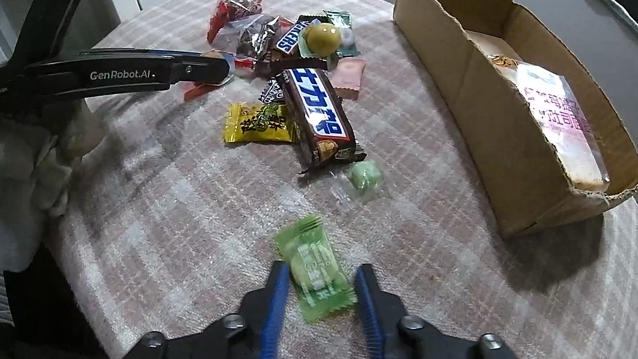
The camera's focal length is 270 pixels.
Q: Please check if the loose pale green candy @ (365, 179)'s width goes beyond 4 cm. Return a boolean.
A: False
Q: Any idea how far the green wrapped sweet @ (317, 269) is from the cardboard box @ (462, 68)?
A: 15 cm.
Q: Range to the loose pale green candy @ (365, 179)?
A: 14 cm.
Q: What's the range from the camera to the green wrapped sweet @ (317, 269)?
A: 12 cm.
